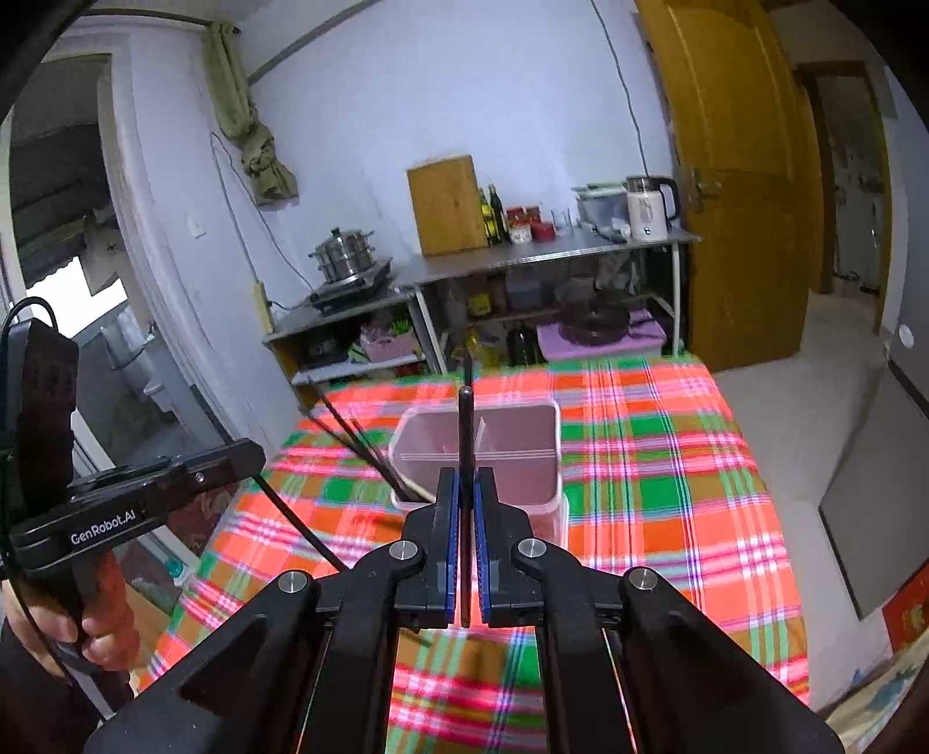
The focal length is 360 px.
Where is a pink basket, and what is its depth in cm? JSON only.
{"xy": [395, 347], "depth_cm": 142.8}
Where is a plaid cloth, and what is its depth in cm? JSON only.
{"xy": [666, 490], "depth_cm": 33.6}
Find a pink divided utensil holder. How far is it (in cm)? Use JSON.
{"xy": [517, 441], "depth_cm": 34.0}
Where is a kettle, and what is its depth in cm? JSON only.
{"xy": [650, 218], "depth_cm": 104.2}
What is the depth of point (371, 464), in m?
0.301
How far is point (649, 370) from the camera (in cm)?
53.9
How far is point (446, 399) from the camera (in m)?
0.619
